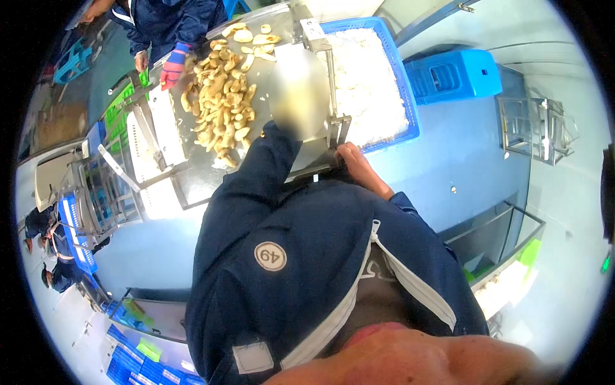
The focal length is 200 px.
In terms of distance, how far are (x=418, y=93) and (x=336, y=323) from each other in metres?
1.313

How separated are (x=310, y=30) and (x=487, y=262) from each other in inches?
105.35

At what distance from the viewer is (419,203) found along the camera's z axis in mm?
1578

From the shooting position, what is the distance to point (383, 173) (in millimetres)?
1474

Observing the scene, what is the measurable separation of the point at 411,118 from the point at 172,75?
91.9 centimetres

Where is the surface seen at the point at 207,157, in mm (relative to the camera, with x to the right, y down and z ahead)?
(-373, -121, 576)

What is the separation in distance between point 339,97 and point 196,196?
64.4 cm

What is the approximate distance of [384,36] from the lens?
0.597 metres

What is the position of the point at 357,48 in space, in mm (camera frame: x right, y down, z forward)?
(162, -598, 642)

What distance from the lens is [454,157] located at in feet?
4.397

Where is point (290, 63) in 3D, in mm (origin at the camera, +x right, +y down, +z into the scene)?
(-79, -367, 463)

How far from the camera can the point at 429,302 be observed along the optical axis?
0.131m

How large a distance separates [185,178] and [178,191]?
65 mm

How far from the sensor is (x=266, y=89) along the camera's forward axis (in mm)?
513

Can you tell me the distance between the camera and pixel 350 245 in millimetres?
188

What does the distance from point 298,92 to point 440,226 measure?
1729 mm

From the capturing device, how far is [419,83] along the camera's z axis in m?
0.956

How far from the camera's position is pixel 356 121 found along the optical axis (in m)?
0.756
